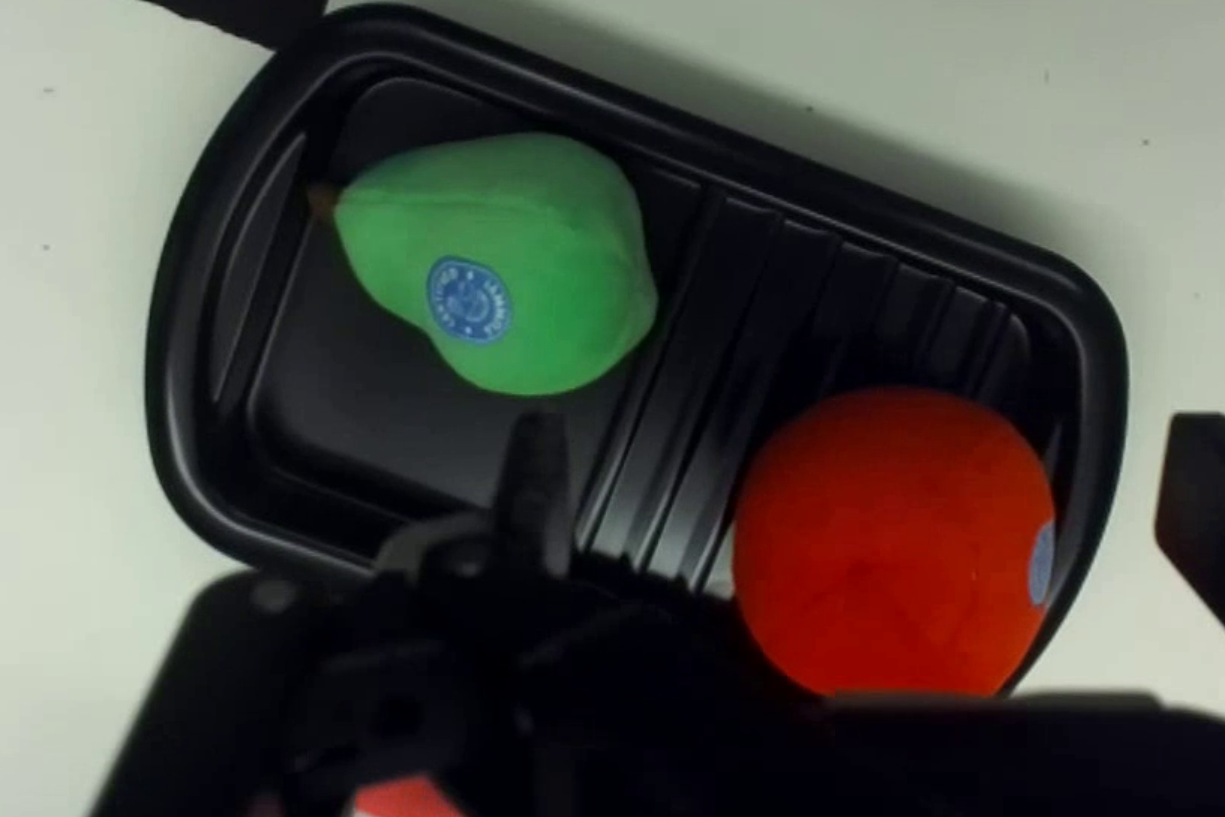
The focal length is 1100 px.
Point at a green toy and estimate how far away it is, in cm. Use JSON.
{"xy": [501, 269], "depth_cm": 25.1}
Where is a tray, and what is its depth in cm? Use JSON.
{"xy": [177, 365], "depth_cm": 29.5}
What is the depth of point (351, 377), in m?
0.32
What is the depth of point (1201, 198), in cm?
31.3
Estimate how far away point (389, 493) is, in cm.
32.2
